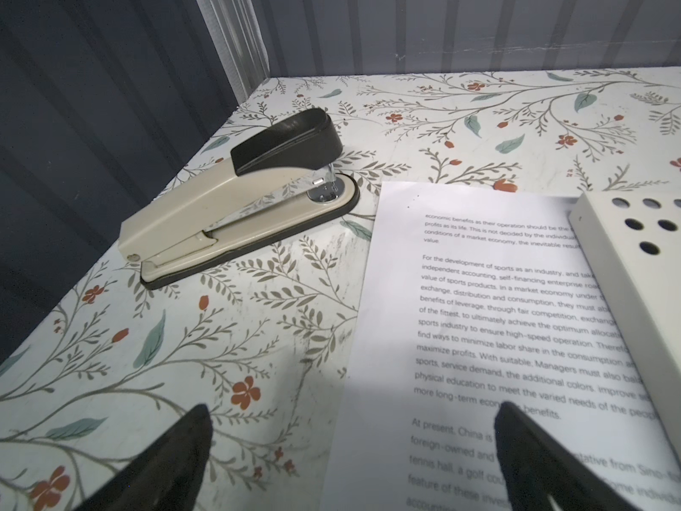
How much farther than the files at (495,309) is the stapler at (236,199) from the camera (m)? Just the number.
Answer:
0.031
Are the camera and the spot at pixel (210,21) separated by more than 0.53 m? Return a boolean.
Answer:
False
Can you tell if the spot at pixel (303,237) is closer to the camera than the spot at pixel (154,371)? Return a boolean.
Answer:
False
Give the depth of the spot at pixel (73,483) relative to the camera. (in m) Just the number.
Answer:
0.133
